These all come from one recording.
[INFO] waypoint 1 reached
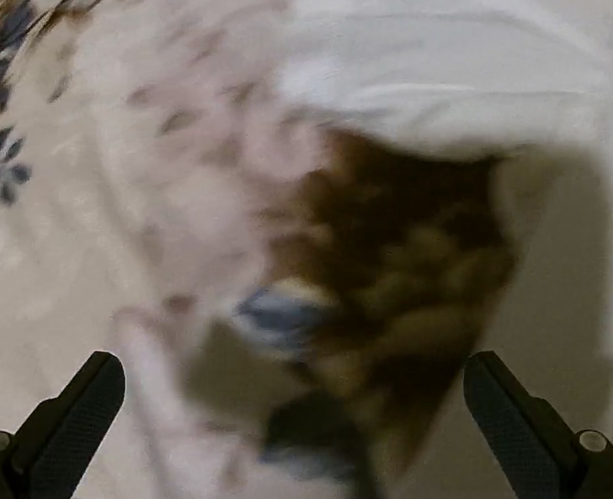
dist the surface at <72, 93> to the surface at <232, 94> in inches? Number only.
4.2
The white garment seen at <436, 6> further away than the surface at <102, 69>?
no
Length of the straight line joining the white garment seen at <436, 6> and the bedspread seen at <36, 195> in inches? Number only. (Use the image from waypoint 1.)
9.1
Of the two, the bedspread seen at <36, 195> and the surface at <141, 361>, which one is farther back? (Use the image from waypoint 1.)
bedspread seen at <36, 195>
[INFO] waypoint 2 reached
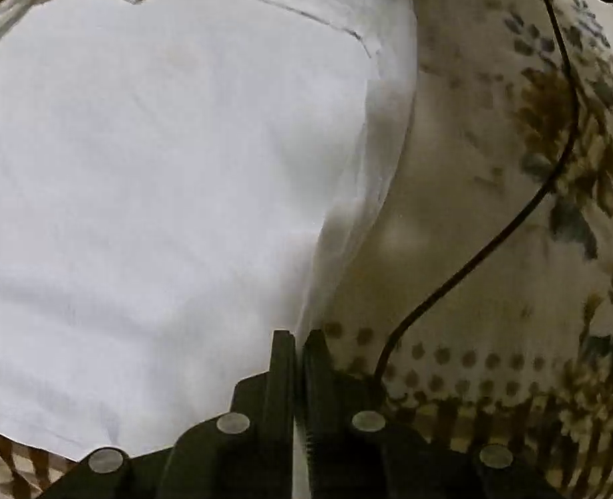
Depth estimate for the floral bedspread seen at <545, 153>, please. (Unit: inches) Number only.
12.0
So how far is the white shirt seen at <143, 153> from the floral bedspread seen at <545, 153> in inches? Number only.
12.7
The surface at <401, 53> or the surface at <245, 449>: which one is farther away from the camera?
surface at <401, 53>
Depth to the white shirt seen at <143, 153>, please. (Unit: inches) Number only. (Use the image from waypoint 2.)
9.9
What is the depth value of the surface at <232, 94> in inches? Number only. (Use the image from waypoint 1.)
6.8
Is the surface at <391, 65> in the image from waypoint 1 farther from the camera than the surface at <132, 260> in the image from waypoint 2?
no
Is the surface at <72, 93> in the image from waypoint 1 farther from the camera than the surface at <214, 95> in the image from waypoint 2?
no
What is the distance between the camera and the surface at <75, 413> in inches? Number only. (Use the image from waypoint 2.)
8.3
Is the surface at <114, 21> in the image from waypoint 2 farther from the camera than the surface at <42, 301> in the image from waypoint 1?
yes
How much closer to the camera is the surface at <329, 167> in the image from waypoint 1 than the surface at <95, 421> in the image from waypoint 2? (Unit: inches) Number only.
2.1
